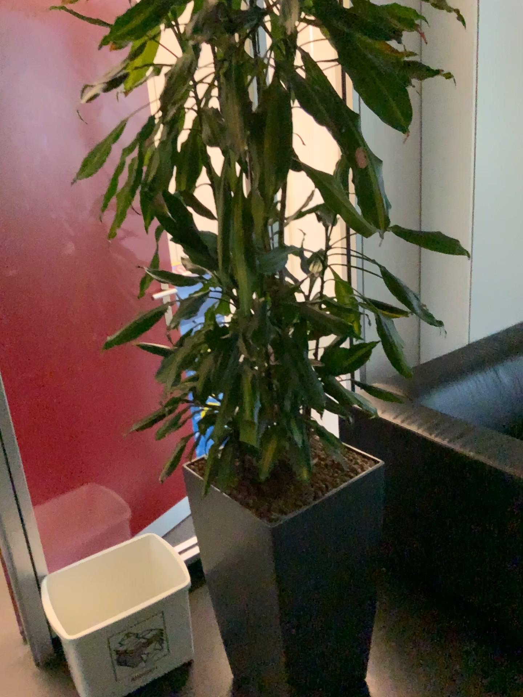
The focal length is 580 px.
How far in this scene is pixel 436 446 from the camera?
1811 millimetres

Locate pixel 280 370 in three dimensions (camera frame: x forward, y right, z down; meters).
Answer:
(1.18, 0.04, 0.06)

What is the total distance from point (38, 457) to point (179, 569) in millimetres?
607

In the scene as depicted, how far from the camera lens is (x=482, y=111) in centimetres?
238

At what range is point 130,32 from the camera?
1.11m

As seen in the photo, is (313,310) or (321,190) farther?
(313,310)

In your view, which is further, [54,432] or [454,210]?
[454,210]

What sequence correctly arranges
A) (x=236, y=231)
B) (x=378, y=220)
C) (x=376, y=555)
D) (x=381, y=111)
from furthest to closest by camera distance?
(x=376, y=555) > (x=236, y=231) > (x=378, y=220) > (x=381, y=111)

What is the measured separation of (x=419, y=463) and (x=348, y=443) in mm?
234

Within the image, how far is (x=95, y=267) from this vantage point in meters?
2.09

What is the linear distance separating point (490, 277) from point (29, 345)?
1.90m

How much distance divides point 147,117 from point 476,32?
5.60ft

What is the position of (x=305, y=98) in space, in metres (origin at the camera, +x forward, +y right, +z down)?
(1.02, 0.08, -0.42)

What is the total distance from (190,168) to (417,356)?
1674 mm

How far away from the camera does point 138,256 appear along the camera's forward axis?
2.27 meters

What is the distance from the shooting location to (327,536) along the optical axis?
143 cm

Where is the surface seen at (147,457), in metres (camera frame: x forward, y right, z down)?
(2.41, -0.47, 0.48)

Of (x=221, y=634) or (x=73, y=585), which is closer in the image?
(x=221, y=634)

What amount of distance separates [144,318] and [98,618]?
131 cm

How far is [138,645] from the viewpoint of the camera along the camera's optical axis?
1759 mm

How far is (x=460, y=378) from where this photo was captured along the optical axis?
231 cm

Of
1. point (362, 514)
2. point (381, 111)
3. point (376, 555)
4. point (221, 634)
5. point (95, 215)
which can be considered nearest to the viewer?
point (381, 111)

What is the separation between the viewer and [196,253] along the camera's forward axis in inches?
50.4
